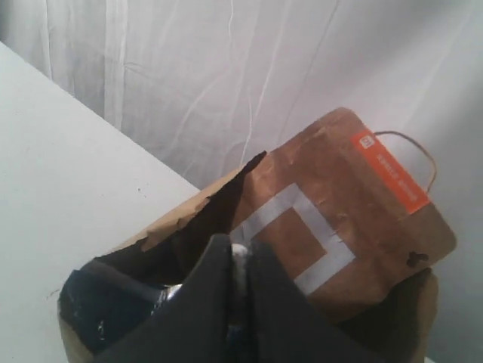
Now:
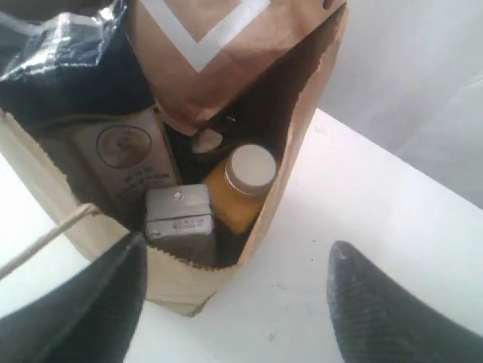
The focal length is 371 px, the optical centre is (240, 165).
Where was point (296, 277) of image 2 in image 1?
out of view
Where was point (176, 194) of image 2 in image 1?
out of view
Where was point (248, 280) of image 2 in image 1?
out of view
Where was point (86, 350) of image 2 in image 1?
on the gripper
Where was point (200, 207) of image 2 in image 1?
out of view
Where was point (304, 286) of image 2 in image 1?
out of view
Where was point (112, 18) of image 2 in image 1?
hidden
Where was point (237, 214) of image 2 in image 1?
out of view
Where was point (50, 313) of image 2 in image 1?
on the gripper
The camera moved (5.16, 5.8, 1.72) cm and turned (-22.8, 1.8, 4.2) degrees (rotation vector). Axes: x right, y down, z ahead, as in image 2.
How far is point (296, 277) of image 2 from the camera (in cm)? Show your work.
Match in image 1: out of view, so can't triangulate
Estimated depth ≈ 41.6 cm
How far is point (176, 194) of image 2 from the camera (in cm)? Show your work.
Match in image 1: out of view, so can't triangulate
Estimated depth ≈ 25.7 cm
